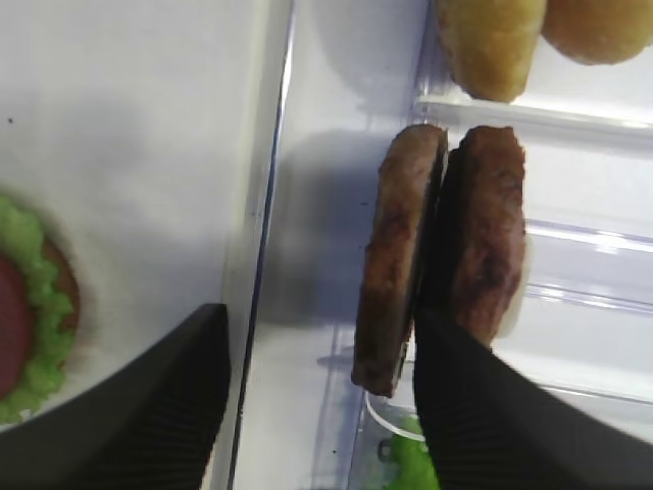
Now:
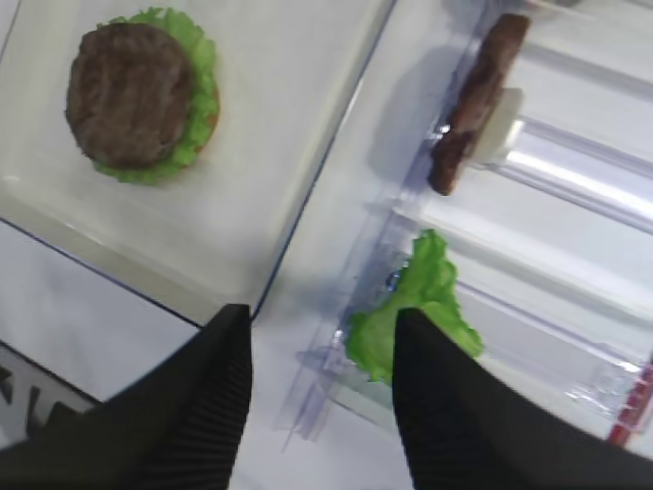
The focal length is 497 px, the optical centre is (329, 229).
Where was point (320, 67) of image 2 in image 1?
[204, 198]
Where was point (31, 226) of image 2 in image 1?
out of view
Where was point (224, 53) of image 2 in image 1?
[58, 206]
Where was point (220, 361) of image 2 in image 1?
on the gripper
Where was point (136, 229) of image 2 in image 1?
hidden
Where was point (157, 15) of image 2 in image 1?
out of view
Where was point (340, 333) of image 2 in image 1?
out of view
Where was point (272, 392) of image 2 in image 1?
out of view
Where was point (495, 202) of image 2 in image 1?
hidden
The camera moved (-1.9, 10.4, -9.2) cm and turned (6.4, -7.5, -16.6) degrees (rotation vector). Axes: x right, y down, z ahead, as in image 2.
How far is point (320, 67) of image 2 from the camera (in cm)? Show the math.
In image 1: (204, 198)
Lens distortion: small
Without the rotation = (204, 198) rotated by (-6.4, 7.5, 16.6) degrees = (277, 229)
Parallax in y = 229 − 67 = 162 px
Pixels from centre = 229 − 229 = 0 px
Depth = (focal length × move down − pixels from centre × move ahead) / parallax = (497 × 10.4 − 0 × (-9.2)) / 162 = (5168.8 − 0) / 162 = 5168.8 / 162 = 31.9 cm
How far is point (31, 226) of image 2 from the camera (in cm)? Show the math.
In image 1: out of view, so can't triangulate
Estimated depth ≈ 36.7 cm
